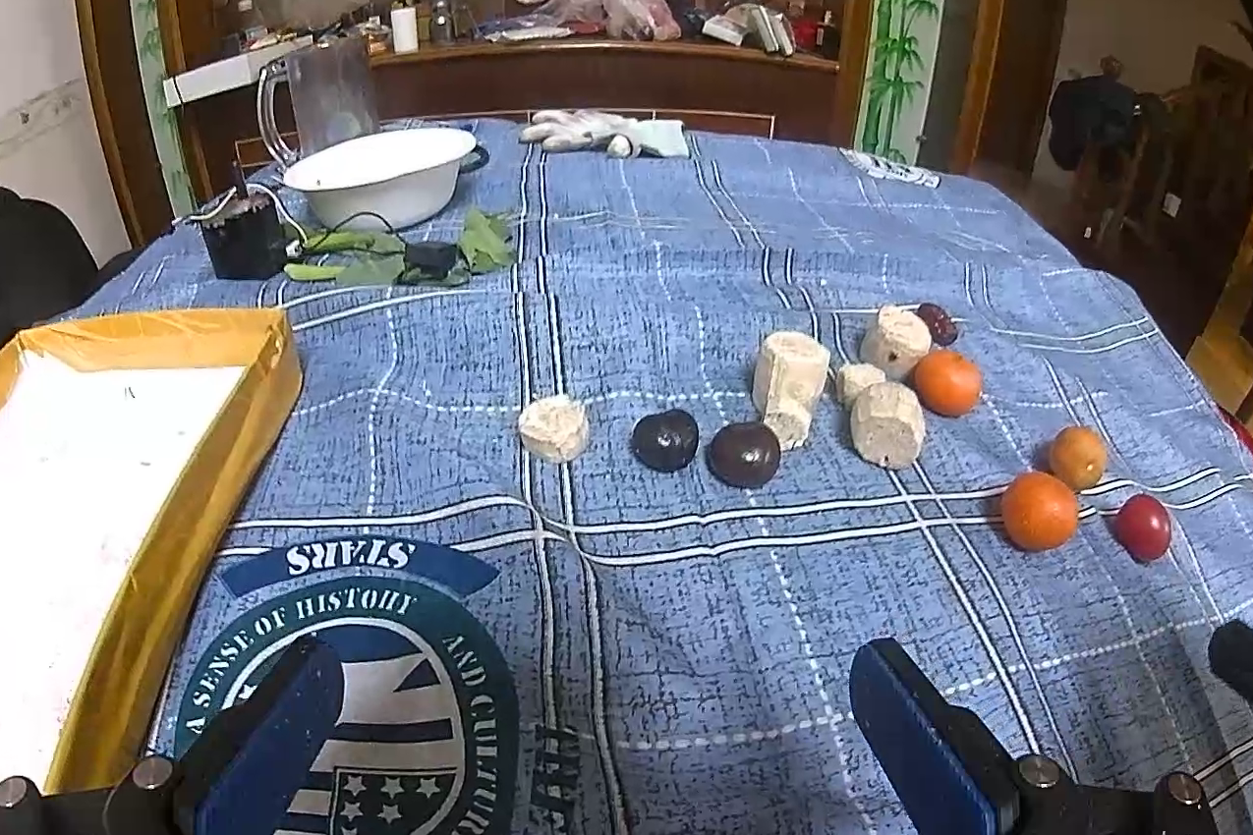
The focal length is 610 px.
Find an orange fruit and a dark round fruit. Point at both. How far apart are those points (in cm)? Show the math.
Orange fruit: at (1037, 504), depth ≈ 19.5 cm
Dark round fruit: at (665, 442), depth ≈ 23.2 cm
Gap in the image plane ≈ 15.1 cm
Depth gap = 23.2 - 19.5 = 3.7 cm
Total distance = sqrt(gap in the image plane^2 + depth gap^2) = sqrt(15.1^2 + 3.7^2) = 15.5 cm
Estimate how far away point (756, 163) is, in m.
0.526
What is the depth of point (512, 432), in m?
0.256
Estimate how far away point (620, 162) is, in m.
0.508
